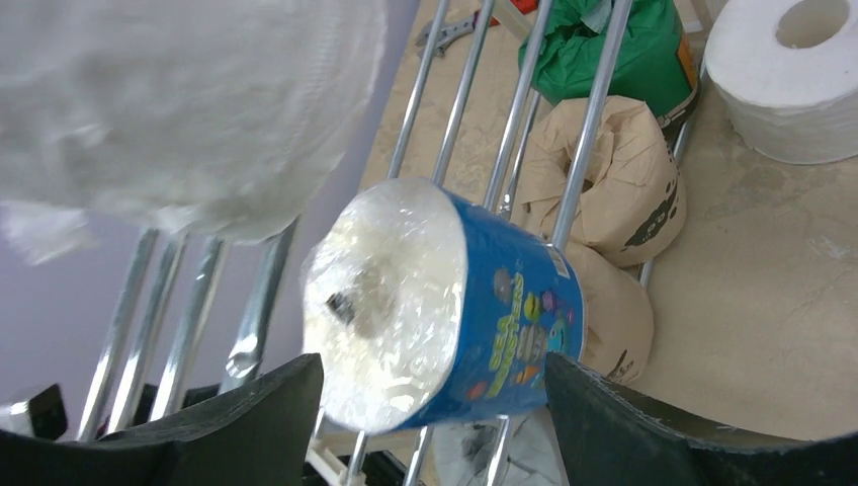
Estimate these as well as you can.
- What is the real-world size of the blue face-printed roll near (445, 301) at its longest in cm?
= 14.1
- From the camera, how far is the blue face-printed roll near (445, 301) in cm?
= 16.5
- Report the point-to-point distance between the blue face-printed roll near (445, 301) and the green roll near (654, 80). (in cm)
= 26.6
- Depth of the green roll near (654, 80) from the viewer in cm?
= 32.3
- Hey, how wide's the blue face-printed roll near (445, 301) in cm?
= 10.0
